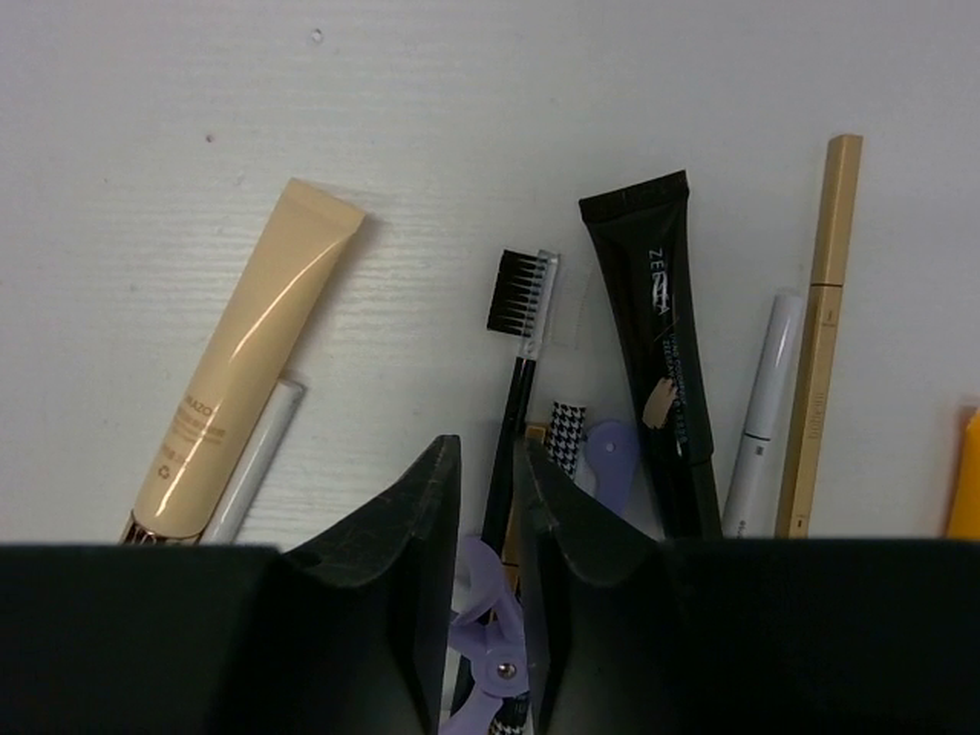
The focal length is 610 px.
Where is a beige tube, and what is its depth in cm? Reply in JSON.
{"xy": [245, 360], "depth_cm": 15.2}
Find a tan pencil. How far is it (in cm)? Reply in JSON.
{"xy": [819, 337], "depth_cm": 16.4}
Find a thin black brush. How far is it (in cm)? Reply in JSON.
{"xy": [521, 299], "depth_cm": 16.4}
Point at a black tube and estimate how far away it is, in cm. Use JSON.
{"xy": [656, 337], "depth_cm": 15.3}
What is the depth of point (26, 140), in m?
0.159
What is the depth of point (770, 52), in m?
0.160
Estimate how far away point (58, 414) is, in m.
0.167
